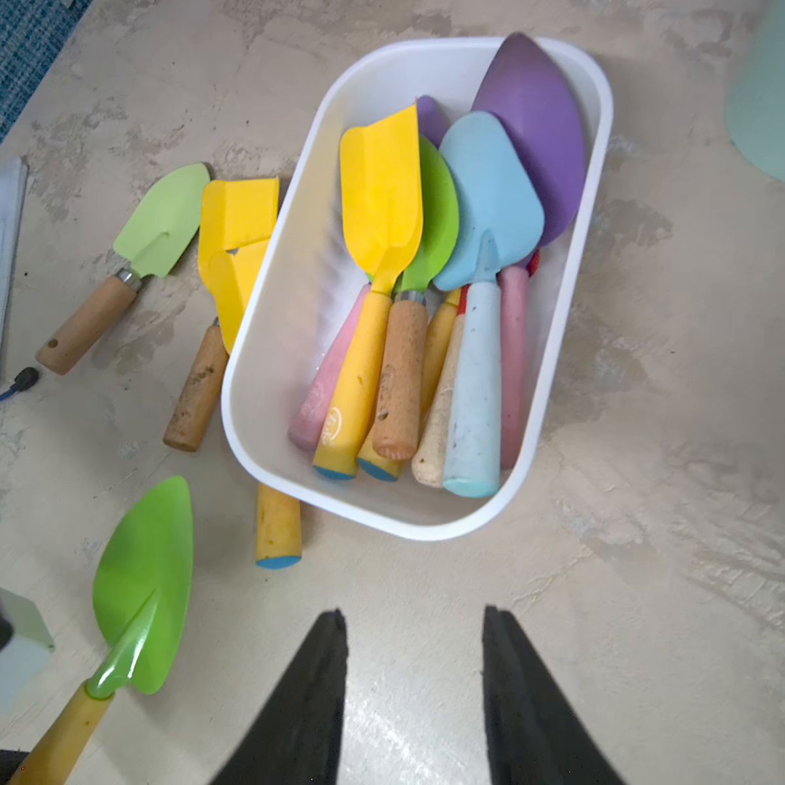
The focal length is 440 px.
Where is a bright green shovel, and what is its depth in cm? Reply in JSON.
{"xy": [141, 587], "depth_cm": 22.3}
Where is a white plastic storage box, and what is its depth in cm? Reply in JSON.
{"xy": [311, 279], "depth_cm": 27.3}
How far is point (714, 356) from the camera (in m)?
0.238
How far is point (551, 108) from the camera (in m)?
0.230
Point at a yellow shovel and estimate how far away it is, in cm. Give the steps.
Position in the image: (381, 191)
Edge pixels: (359, 450), (387, 117)
Apparent span = sqrt((387 - 359)^2 + (450 - 117)^2) = 334 px
Real span: about 18.5 cm
Depth = focal length * real span / apparent span = 440 * 18.5 / 334 = 24.4 cm
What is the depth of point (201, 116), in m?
0.393
